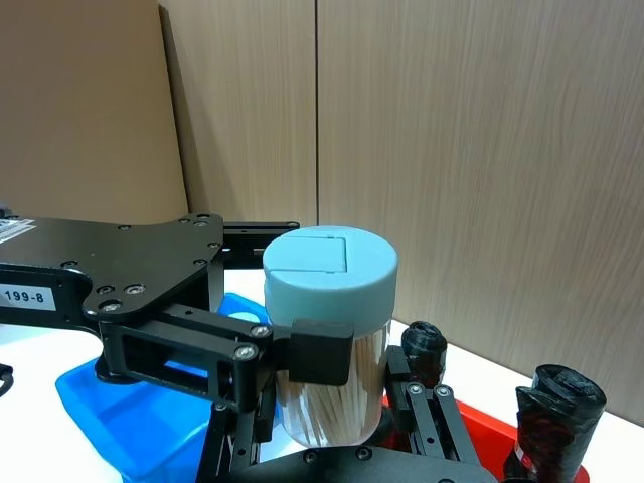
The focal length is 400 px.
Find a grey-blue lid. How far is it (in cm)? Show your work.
Pixel: (329, 274)
Edge pixels: (264, 274), (395, 286)
Span in pixels = sqrt((395 - 264)^2 + (286 - 274)^2) = 132 px
Real span: about 4.2 cm
Depth = focal length * real span / span in pixels = 400 * 4.2 / 132 = 12.7 cm
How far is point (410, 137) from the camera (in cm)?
52.4
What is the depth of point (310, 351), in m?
0.112
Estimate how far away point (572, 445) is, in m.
0.284
